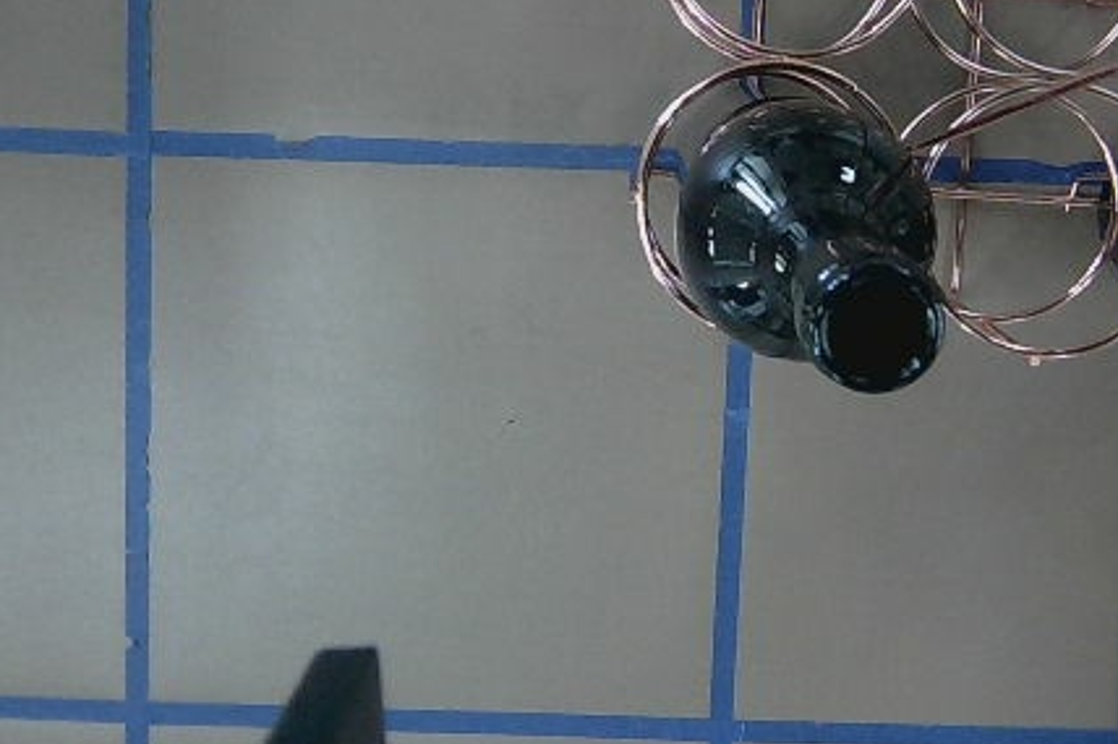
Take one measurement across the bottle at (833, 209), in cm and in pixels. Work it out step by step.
Real span ~ 6.8 cm
Endpoints: (776, 356), (867, 123)
Span in the image = sqrt((867 - 776)**2 + (356 - 123)**2) = 250 px
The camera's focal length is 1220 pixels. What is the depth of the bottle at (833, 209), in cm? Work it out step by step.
Depth = focal length * real span / span in the image = 1220 * 6.8 / 250 = 33.2 cm
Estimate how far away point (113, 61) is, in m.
0.48
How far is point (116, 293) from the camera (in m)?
0.49
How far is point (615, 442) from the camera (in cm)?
49.8
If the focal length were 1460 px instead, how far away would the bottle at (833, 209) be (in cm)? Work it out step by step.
Depth = focal length * real span / span in the image = 1460 * 6.8 / 250 = 39.7 cm
